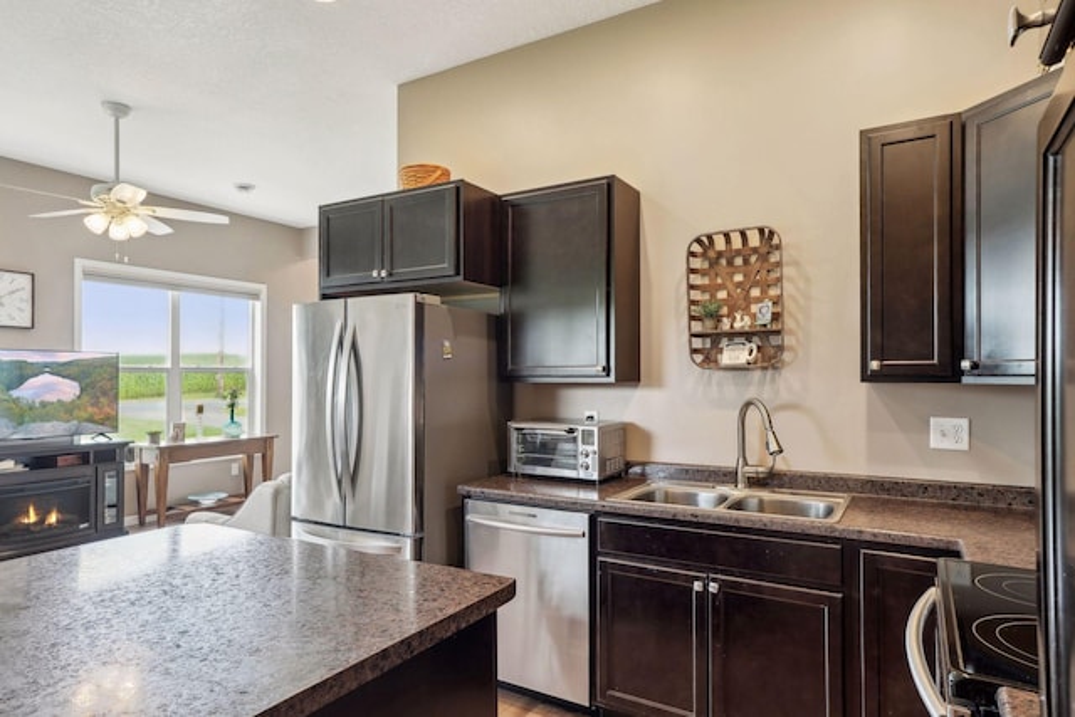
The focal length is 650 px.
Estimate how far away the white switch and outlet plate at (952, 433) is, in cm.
233.4
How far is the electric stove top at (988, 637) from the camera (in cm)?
112.8
